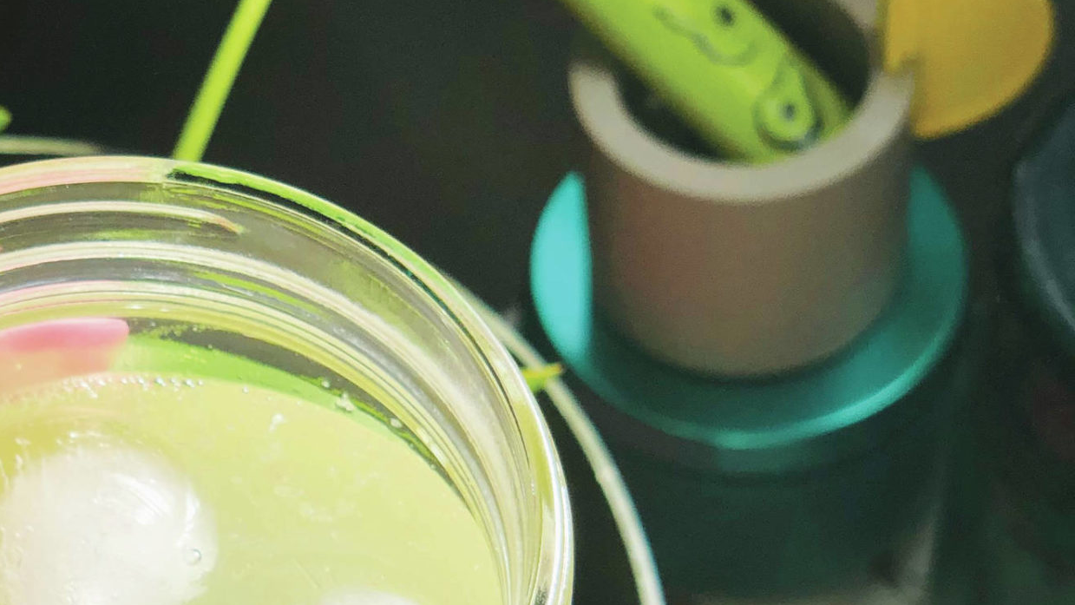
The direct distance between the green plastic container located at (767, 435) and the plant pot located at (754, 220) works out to 39 millimetres.
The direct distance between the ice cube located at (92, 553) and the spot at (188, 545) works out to 11 millimetres.
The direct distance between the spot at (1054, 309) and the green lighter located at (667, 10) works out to 71 millimetres.
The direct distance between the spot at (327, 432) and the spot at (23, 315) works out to 39 millimetres.
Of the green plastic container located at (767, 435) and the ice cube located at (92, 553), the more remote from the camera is the green plastic container.
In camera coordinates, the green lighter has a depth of 427 millimetres.
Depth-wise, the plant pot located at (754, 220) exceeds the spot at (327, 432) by 99 millimetres.
